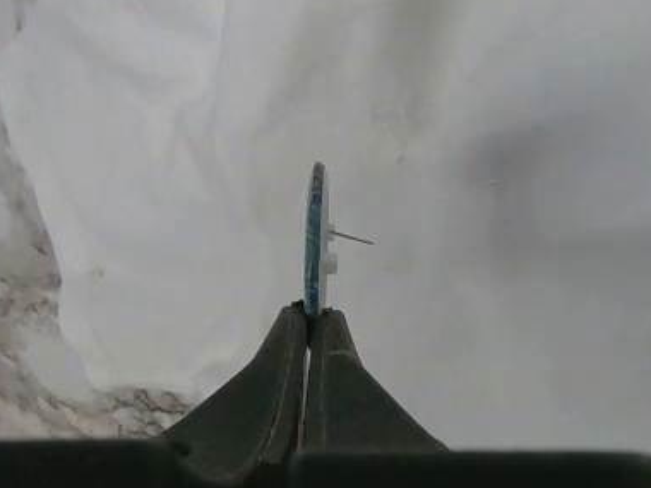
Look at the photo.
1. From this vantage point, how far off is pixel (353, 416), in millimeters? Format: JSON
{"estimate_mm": 86}
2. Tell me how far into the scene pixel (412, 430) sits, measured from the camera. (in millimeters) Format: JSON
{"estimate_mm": 81}
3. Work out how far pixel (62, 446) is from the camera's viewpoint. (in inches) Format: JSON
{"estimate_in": 1.3}
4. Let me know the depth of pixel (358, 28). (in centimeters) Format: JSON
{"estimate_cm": 19.1}
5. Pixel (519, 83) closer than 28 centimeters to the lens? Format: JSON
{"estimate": true}
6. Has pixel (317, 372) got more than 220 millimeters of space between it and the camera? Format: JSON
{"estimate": false}
